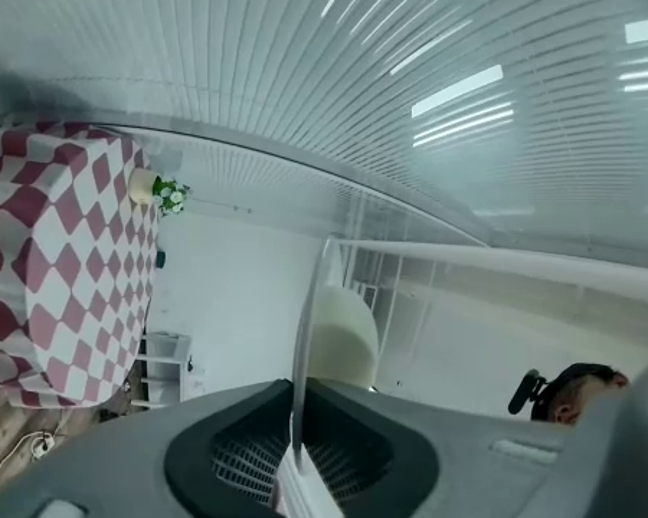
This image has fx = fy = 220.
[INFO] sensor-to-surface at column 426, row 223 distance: 1.10 meters
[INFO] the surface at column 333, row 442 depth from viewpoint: 0.07 meters
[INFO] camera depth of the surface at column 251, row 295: 2.90 meters
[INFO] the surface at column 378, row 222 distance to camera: 1.41 meters
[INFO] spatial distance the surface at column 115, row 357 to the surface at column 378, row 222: 1.49 meters
